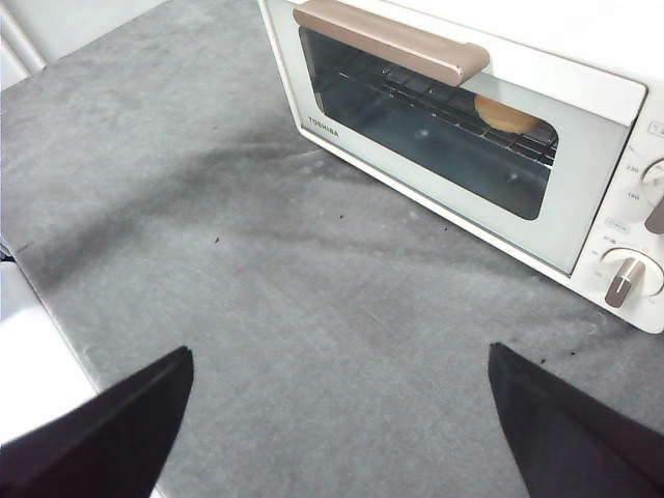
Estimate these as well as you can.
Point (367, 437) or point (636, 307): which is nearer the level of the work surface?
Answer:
point (367, 437)
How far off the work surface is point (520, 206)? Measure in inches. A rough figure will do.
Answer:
3
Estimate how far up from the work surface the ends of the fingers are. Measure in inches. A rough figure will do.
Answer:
9
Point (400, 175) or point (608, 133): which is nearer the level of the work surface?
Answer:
point (400, 175)
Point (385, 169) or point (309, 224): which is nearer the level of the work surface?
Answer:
point (309, 224)
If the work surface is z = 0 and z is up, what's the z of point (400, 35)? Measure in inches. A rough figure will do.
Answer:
7
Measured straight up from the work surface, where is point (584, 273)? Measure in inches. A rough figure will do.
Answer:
2
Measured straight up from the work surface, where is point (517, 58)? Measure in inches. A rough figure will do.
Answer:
7
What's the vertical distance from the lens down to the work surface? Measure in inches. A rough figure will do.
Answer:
14
